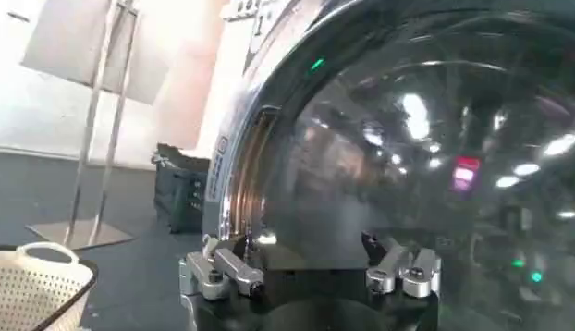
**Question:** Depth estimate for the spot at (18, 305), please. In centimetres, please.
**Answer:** Approximately 70.7 cm.

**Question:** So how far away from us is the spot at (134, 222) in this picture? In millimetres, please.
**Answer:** Approximately 1684 mm.

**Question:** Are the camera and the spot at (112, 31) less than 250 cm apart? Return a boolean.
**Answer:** True

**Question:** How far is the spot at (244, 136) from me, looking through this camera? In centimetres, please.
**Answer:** Approximately 36.6 cm.

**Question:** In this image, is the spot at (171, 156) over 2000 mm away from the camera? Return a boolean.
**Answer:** False

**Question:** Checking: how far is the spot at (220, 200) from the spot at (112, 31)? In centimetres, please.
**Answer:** Approximately 133.1 cm.

